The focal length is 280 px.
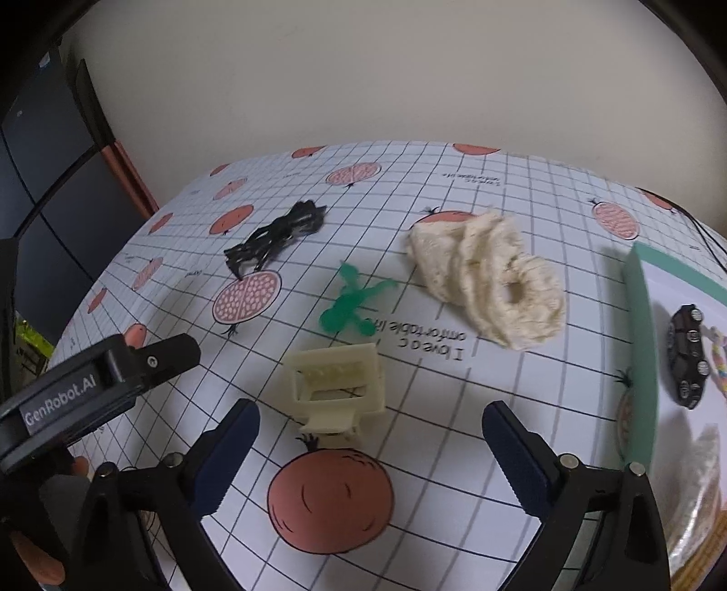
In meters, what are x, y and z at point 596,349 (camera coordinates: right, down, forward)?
(0.146, 0.018, 0.135)

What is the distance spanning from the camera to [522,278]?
153 mm

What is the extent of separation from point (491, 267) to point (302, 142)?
1.652ft

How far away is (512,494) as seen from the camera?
10.6 cm

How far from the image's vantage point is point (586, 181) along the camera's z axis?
0.779 ft

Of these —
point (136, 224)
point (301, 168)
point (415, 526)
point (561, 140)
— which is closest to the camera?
point (415, 526)

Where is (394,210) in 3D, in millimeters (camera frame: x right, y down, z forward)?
(25, -107, 257)

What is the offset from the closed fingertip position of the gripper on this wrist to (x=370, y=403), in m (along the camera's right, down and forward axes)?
(0.000, 0.003, 0.000)

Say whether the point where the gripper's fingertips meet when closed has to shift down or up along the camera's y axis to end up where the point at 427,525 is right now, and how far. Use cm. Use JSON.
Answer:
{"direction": "down", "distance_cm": 6.3}

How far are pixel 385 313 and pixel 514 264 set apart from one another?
0.091 meters

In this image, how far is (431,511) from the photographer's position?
0.366 feet

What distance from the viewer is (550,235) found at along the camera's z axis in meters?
0.198

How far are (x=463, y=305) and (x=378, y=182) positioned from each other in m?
0.205

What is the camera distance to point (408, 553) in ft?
0.328

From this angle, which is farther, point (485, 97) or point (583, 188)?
point (485, 97)

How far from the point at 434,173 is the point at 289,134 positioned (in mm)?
365

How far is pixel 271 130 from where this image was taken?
477mm

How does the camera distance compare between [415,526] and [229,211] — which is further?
[229,211]

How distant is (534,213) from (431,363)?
0.184m

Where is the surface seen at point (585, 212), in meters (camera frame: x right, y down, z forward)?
(0.222, -0.112, 0.207)

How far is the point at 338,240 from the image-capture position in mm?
246

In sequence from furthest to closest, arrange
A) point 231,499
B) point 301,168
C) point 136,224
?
1. point 136,224
2. point 301,168
3. point 231,499

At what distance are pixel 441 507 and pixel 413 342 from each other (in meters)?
0.097

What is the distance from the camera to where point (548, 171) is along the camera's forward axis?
259mm

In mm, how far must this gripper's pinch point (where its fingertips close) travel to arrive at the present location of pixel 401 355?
44

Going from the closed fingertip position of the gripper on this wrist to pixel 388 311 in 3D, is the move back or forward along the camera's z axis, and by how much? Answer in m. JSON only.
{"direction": "forward", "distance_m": 0.058}
